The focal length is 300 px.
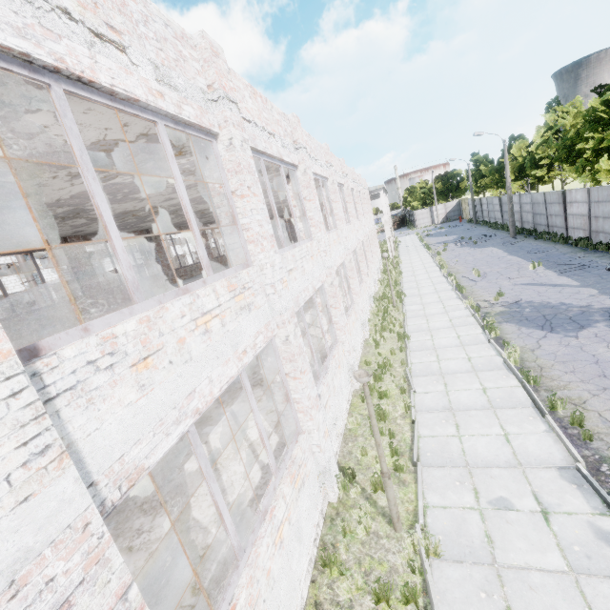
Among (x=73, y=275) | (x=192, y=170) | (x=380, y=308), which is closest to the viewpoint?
(x=192, y=170)

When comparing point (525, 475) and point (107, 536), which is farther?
point (525, 475)

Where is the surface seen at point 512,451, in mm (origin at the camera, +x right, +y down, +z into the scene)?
(4614, 3257, 6789)

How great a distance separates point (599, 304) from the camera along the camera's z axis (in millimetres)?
12281

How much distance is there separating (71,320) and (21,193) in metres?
7.16

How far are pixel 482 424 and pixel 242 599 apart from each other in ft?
22.0

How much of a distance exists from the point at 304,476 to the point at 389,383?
568cm

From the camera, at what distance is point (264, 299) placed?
5473 mm

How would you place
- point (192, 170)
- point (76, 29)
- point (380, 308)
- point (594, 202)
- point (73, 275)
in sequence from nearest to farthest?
point (76, 29), point (192, 170), point (73, 275), point (380, 308), point (594, 202)

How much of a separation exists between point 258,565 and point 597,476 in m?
6.42

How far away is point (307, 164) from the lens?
921 centimetres

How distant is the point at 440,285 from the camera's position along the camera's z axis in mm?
20406

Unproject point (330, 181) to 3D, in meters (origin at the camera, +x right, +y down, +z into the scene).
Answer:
(1.10, -5.36, 13.24)

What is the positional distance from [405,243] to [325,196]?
35.8 m

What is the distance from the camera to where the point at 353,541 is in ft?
19.0

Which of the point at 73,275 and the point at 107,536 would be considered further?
the point at 73,275

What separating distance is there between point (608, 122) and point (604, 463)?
27606 millimetres

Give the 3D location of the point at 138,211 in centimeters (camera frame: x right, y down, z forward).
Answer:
(-602, -340, 1105)

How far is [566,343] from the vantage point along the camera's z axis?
10242mm

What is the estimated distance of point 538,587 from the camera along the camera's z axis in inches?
176

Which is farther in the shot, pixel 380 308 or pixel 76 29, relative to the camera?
pixel 380 308

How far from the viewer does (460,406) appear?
8.60 metres

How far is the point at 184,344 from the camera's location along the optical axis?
11.2 ft
